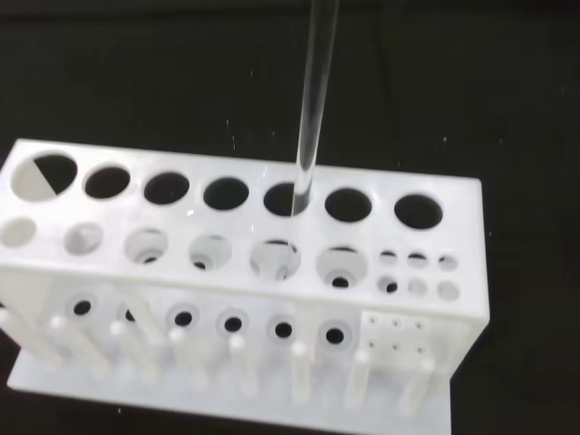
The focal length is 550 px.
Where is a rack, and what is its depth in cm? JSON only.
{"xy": [245, 273], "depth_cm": 23.2}
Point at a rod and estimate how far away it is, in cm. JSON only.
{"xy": [314, 100], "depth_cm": 19.6}
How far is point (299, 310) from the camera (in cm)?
23.7
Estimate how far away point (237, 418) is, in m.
0.283
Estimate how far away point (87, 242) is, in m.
0.254
